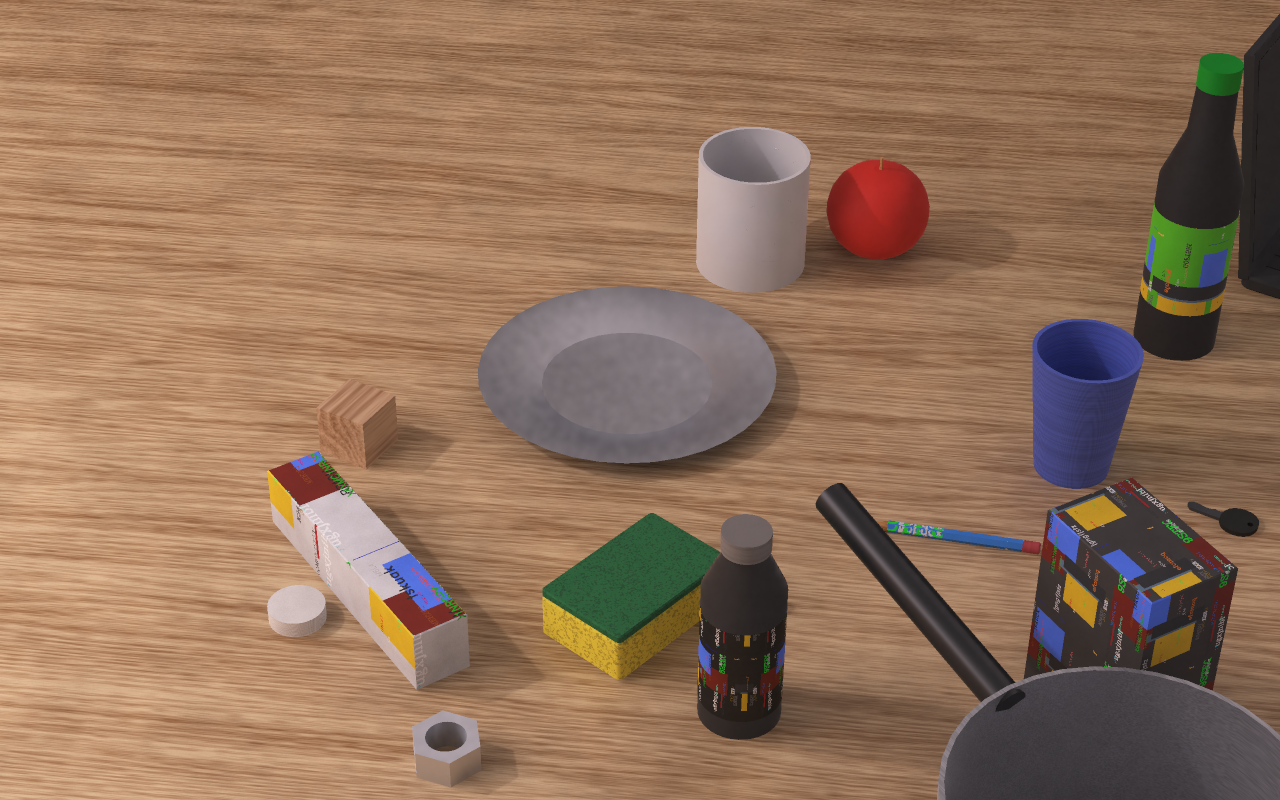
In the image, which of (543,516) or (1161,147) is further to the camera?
(1161,147)

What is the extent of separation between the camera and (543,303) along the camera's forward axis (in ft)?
5.783

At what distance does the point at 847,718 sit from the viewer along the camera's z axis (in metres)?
1.435

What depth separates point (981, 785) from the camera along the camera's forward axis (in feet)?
4.335

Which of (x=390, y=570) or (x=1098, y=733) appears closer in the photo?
(x=1098, y=733)

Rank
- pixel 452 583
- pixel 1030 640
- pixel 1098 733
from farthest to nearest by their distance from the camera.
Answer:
1. pixel 452 583
2. pixel 1030 640
3. pixel 1098 733

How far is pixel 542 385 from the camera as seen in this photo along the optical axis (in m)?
1.698

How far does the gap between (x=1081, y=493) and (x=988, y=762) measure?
0.344m

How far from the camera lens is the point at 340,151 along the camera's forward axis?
196.5 centimetres

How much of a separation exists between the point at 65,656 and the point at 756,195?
2.002 ft

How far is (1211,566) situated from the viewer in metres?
1.323

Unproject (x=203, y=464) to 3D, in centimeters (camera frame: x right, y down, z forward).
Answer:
(-30.2, 4.5, 162.9)

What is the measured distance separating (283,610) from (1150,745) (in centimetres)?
54.3

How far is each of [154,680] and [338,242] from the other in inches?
19.67

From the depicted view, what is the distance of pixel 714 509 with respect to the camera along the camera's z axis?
159.4 centimetres

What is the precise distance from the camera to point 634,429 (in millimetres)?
1657

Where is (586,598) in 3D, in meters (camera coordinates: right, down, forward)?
(-0.033, 0.123, 1.464)
